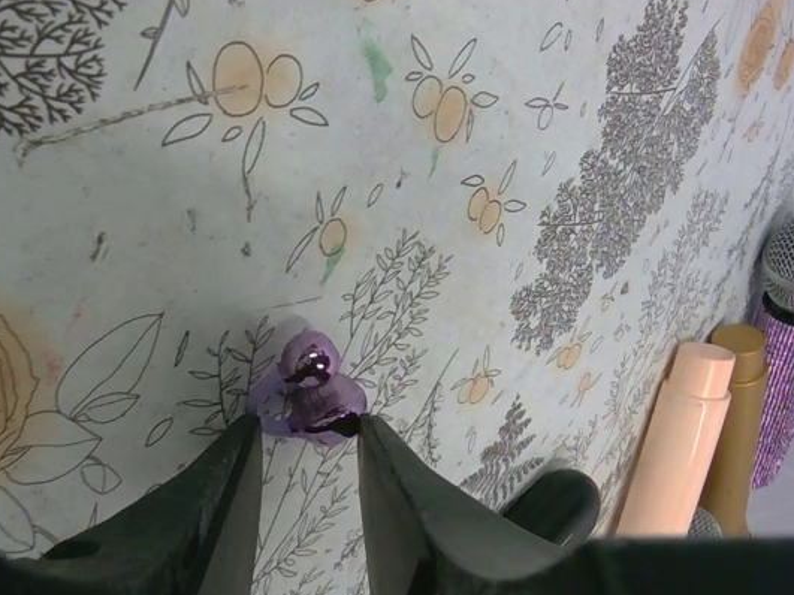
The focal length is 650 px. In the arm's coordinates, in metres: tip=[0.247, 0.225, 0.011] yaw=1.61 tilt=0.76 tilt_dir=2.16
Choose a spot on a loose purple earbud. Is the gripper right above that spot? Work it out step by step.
Loose purple earbud: at (311, 396)
Spot straight below the gripper: (307, 429)
Offset right in the image ≈ 0.000 m
Offset up in the image ≈ 0.010 m
Image right, in the arm's axes = (cos(yaw), sin(yaw)) = (cos(1.61), sin(1.61)) = (-0.039, 0.999)
Image up, in the arm's axes = (-sin(yaw), cos(yaw)) = (-0.999, -0.039)
Move = offset right × image right + offset up × image up = 0.000 × (-0.039, 0.999) + 0.010 × (-0.999, -0.039) = (-0.010, 0.000) m
Goal = tip + move = (0.247, 0.225) + (-0.010, 0.000) = (0.237, 0.225) m
Distance to move = √((-0.010)² + 0.000²) = 0.010 m
Lined up (within 0.02 m)? 0.010 < 0.02, so yes
